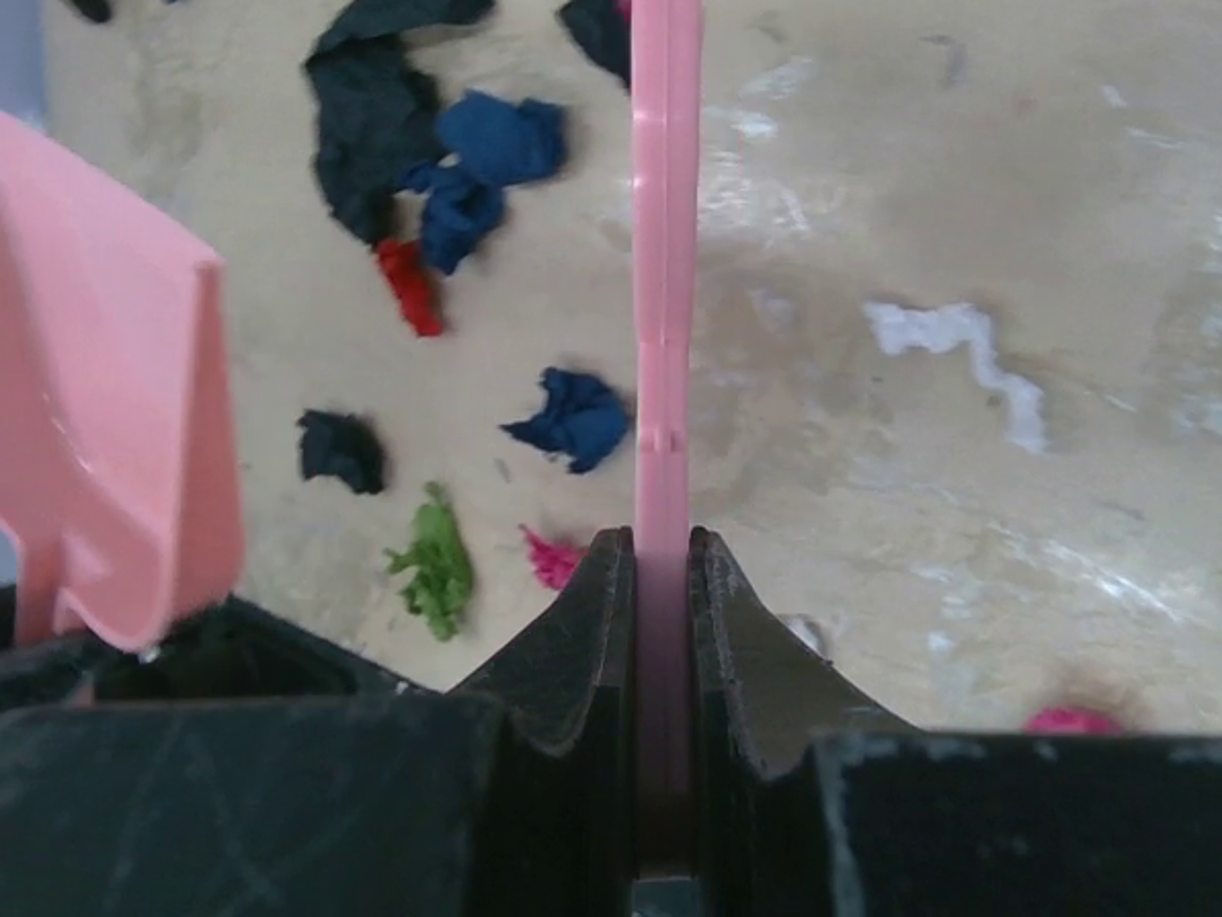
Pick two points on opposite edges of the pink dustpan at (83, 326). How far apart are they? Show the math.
Physical size ≈ 13.6 cm
Endpoints: (69, 153), (109, 640)
Size in the image = √((109 - 69)² + (640 - 153)²) = 489 px
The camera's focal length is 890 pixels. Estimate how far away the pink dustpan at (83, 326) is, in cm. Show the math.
Distance from the camera = focal length · physical size / size in the image = 890 · 13.6 / 489 = 24.8 cm
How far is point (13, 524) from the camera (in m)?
0.272
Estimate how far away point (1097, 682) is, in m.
0.314
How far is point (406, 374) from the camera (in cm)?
47.2
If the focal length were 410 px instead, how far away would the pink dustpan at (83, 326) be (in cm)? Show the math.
Distance from the camera = focal length · physical size / size in the image = 410 · 13.6 / 489 = 11.4 cm
